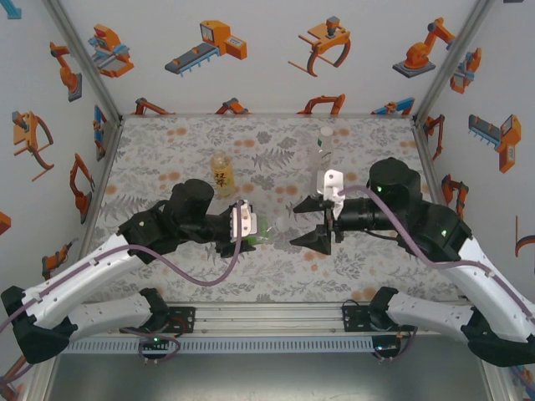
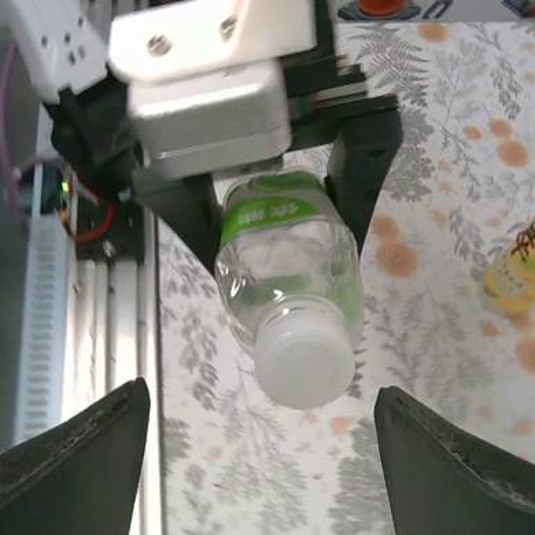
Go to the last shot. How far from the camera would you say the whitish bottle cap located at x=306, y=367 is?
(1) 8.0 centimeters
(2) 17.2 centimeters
(2)
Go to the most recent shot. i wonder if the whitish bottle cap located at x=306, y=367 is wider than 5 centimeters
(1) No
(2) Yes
(1)
